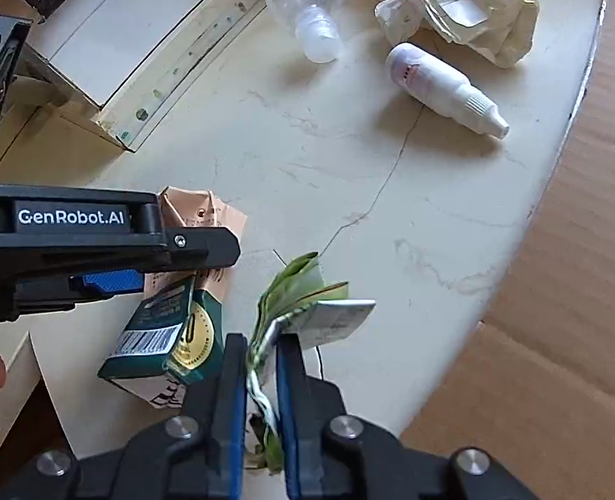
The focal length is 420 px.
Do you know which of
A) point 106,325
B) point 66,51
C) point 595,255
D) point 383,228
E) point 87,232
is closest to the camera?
point 87,232

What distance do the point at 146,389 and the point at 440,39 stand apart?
0.246 m

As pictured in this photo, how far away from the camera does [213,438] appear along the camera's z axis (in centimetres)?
7.6

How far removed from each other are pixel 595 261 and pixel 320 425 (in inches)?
4.60

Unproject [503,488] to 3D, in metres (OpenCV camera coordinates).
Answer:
(0.037, 0.044, 0.062)

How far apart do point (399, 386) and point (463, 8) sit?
18.6cm

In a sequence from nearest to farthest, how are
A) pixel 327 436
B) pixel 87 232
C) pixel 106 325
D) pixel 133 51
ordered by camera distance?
pixel 327 436
pixel 87 232
pixel 106 325
pixel 133 51

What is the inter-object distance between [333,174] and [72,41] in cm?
25.4

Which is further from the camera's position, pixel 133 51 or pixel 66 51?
pixel 133 51

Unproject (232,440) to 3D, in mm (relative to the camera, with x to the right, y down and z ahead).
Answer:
(-14, 38, 76)

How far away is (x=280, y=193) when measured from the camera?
0.226 meters

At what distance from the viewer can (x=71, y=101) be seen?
37.8 centimetres

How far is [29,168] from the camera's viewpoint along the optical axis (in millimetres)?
490

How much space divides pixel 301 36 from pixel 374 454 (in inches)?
10.18

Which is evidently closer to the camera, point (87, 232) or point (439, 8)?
point (87, 232)

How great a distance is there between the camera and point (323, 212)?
206mm

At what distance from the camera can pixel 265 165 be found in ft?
0.794

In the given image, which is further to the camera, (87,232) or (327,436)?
(87,232)

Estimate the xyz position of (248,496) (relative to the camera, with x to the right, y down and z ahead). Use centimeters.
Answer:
(-2.2, 10.4, 15.2)

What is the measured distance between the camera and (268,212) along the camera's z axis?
223mm

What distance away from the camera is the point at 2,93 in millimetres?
114

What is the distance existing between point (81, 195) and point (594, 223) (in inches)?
6.91

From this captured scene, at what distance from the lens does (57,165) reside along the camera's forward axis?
0.425 metres
